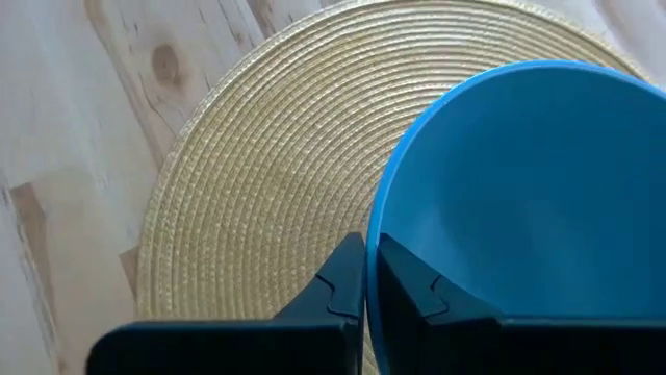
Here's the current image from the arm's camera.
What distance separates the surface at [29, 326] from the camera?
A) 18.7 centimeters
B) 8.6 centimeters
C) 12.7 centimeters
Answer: A)
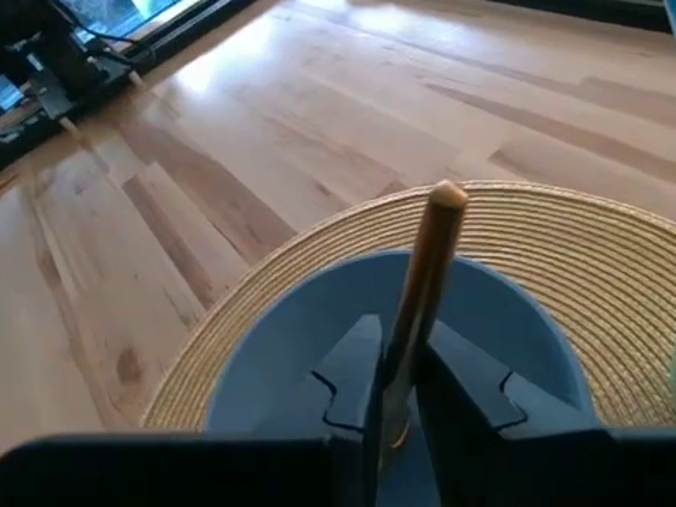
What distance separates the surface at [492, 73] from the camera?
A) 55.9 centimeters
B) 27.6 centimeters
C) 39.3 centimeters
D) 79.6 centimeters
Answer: C)
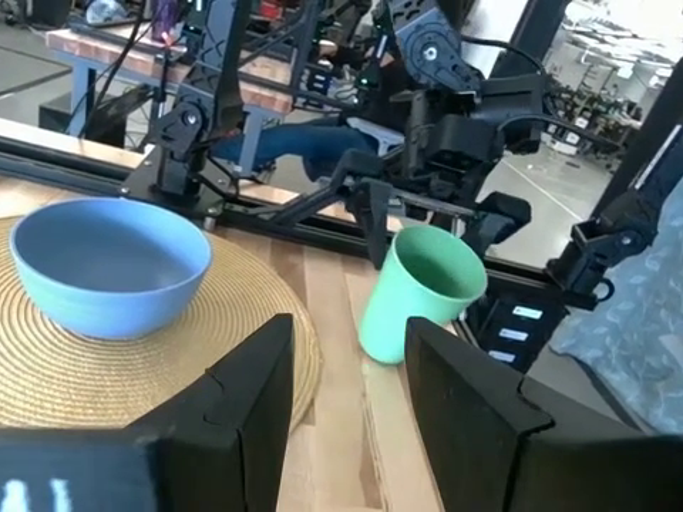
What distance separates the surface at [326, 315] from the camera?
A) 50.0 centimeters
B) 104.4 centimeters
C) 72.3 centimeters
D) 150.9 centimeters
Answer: A)
